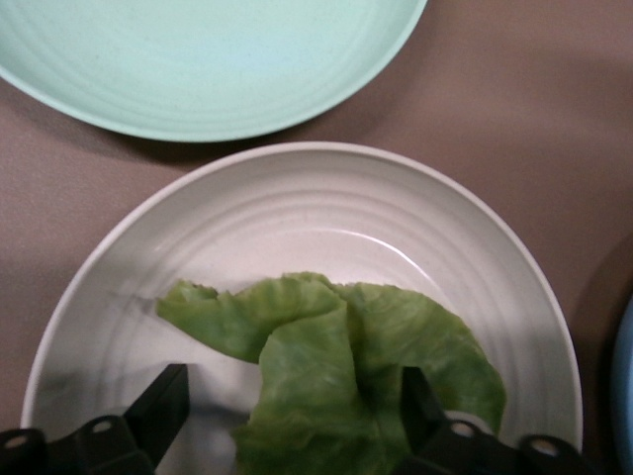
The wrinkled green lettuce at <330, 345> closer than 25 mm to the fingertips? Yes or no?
no
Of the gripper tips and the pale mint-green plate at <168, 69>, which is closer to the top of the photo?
the pale mint-green plate at <168, 69>
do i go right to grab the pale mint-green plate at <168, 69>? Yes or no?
no
